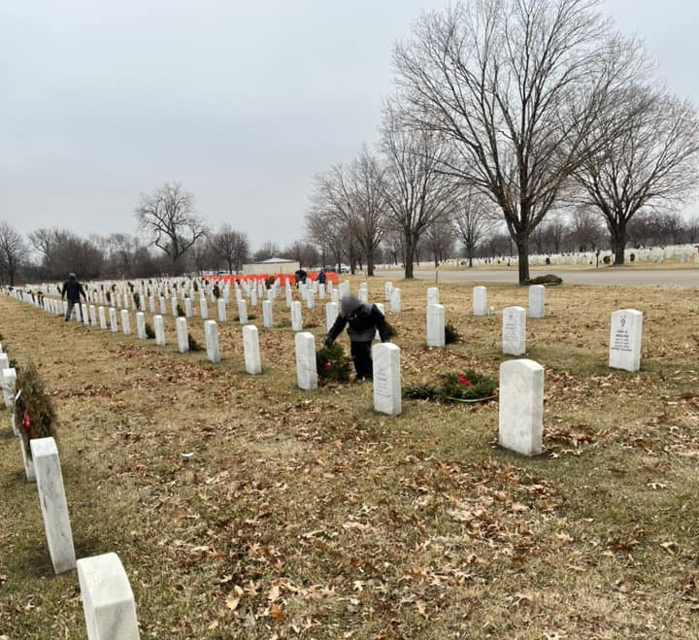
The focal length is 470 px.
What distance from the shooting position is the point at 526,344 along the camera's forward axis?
9.88 m

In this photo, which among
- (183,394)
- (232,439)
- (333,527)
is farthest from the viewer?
(183,394)

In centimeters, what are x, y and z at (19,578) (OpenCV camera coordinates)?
(-233, 182, 333)

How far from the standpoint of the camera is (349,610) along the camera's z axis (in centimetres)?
289

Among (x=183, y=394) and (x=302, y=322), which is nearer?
(x=183, y=394)

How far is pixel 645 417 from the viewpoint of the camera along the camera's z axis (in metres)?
5.53

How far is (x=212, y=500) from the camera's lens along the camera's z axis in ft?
14.3

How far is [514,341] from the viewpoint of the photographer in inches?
356

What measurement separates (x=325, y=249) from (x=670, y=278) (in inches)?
2279

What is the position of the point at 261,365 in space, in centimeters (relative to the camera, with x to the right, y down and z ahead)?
(-183, 95, 982)

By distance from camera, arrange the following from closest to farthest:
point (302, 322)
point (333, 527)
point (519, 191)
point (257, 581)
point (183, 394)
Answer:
point (257, 581) < point (333, 527) < point (183, 394) < point (302, 322) < point (519, 191)

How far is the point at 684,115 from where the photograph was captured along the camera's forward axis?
3069 centimetres

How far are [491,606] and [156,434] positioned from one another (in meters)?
4.76

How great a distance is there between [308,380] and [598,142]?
1993 centimetres

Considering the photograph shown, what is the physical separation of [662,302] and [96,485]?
49.7 ft

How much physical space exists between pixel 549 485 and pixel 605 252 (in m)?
56.9

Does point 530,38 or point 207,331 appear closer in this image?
point 207,331

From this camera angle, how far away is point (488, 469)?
4.57 m

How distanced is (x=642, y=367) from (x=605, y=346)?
1.68 meters

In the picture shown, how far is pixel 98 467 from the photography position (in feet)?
17.1

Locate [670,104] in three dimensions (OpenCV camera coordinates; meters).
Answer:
(20.09, -13.49, 29.55)

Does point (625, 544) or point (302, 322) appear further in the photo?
point (302, 322)

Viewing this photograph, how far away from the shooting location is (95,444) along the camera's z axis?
19.5 ft
